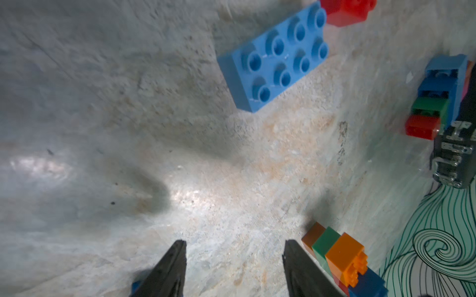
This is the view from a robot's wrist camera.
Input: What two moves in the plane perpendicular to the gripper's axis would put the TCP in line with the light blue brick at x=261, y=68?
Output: Right by 1.4 centimeters, then up by 8.5 centimeters
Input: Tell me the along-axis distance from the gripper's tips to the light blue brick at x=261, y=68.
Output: 3.6 centimeters
